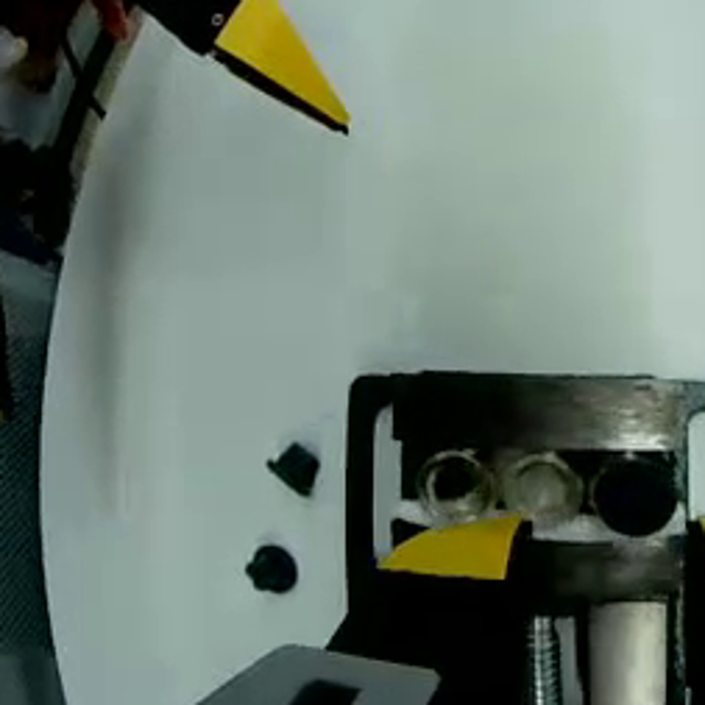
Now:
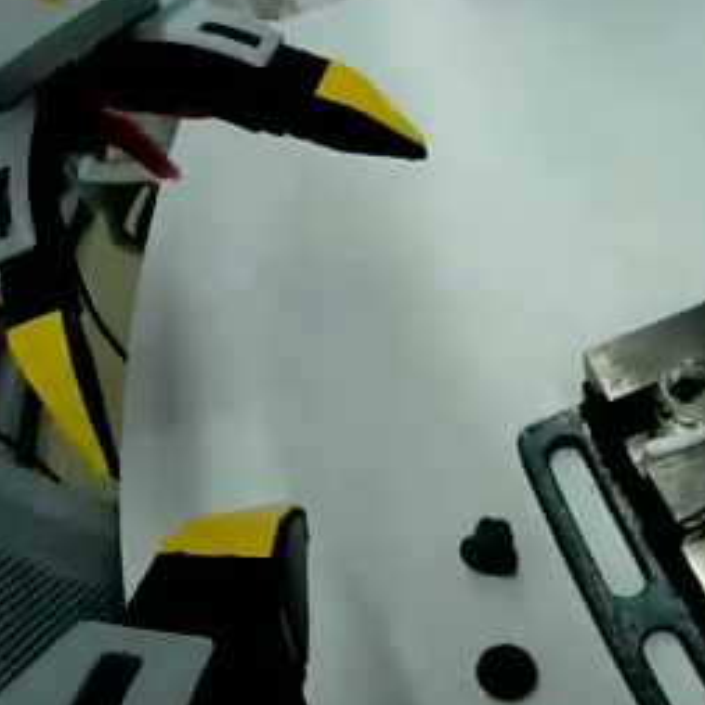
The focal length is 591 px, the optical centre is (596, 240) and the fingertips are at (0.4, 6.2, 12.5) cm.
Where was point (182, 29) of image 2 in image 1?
out of view
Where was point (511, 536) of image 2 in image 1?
[316, 468]
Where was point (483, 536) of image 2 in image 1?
[289, 462]
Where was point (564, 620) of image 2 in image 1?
[329, 549]
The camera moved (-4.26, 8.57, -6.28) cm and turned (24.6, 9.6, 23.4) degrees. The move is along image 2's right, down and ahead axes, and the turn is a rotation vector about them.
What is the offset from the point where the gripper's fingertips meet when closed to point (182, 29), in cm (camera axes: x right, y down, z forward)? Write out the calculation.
In image 1: out of view, so can't triangulate
Depth ≈ 16.8 cm
Right of the camera ≈ -15.2 cm
Down from the camera ≈ -7.8 cm
From the fingertips = (right, down, depth) - fingertips = (-15.2, -7.8, 16.8) - (0.4, 6.2, 12.5) = (-15.6, -14.0, 4.3) cm
Between the fingers? no
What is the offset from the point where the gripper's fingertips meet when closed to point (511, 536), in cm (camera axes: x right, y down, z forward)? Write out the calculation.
In image 1: (316, 468)
Lens distortion: too large to triangulate
Depth ≈ 17.0 cm
Right of the camera ≈ -2.7 cm
Down from the camera ≈ 9.4 cm
From the fingertips = (right, down, depth) - fingertips = (-2.7, 9.4, 17.0) - (0.4, 6.2, 12.5) = (-3.1, 3.2, 4.5) cm
Between the fingers? no
